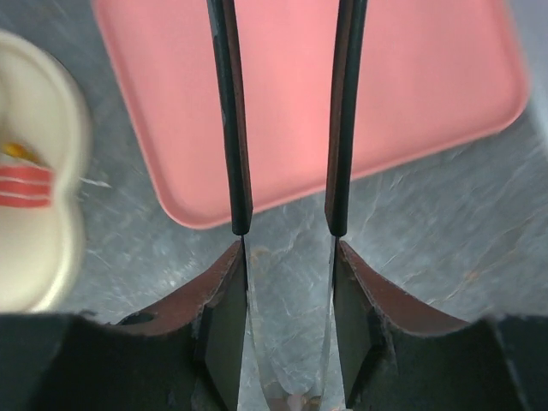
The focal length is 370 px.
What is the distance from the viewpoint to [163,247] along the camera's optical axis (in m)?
0.314

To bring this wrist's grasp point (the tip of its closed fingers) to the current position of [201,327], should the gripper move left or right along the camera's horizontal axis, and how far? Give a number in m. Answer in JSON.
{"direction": "left", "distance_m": 0.021}

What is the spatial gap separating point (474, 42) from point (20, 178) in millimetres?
370

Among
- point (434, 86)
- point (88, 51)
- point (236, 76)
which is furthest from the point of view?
point (88, 51)

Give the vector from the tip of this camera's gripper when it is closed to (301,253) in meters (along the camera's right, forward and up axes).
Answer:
(0.016, 0.157, -0.023)

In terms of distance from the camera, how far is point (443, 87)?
0.292 metres

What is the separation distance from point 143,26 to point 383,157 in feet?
0.730

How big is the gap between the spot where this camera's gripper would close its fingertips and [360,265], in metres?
0.042

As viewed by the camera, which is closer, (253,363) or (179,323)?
(179,323)

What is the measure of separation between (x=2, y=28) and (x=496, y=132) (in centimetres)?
41.6

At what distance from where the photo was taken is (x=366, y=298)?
0.285ft

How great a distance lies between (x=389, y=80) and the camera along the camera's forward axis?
29.5 centimetres

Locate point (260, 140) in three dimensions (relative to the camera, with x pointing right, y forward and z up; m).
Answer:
(-0.010, 0.303, 0.053)

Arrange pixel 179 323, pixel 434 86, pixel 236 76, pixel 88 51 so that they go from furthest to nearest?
pixel 88 51, pixel 434 86, pixel 236 76, pixel 179 323

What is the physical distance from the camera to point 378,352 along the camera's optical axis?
0.218 ft

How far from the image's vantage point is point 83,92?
314 millimetres

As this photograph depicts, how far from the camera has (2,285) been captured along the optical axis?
0.319 metres

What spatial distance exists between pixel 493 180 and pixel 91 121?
1.105ft

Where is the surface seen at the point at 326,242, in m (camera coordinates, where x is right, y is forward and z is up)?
(0.044, 0.305, -0.031)

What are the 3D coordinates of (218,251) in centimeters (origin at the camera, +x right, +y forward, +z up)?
(-4.5, 31.1, -3.8)

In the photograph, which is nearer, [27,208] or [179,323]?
[179,323]

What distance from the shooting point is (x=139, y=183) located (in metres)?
0.313

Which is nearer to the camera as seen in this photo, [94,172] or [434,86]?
[434,86]

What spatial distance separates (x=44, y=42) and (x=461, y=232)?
38.0cm

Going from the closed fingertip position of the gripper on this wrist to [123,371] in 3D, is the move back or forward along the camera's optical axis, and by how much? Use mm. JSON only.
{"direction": "back", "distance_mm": 104}

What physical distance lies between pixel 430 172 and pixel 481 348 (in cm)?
28.6

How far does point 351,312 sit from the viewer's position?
96mm
